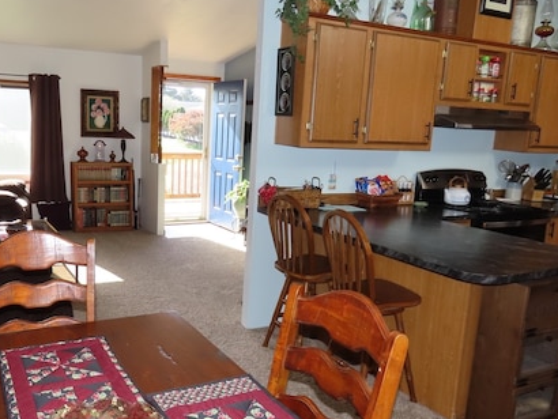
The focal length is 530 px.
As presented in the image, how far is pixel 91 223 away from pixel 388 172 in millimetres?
4135

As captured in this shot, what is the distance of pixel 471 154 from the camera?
4430mm

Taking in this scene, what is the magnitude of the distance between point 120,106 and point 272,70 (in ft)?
13.1

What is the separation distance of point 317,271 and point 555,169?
2.97 m

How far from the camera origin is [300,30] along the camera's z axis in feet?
10.4

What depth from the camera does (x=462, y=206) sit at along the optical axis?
4.06 m

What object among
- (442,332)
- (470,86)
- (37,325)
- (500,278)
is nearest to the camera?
(37,325)

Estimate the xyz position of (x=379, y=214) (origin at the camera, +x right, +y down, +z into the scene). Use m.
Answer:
(0.64, 0.03, 3.57)

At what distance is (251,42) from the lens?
22.0ft

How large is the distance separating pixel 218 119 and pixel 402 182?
12.1ft

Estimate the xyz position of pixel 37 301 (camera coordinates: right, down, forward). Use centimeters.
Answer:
(-75, 29, 159)

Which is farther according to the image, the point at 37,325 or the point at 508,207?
the point at 508,207

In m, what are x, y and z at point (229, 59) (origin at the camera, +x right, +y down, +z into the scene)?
(-0.68, -2.02, 7.25)

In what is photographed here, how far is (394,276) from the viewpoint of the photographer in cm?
291

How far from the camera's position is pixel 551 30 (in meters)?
4.24

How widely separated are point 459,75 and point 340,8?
3.23ft

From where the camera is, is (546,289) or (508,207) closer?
(546,289)

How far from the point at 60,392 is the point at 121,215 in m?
5.83

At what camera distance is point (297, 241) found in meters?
3.06

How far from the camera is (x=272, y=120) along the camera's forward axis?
351 cm

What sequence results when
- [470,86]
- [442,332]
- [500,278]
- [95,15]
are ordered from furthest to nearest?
[95,15] > [470,86] > [442,332] > [500,278]

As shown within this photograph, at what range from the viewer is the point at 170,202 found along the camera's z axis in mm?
8292

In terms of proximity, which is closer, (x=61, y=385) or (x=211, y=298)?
(x=61, y=385)
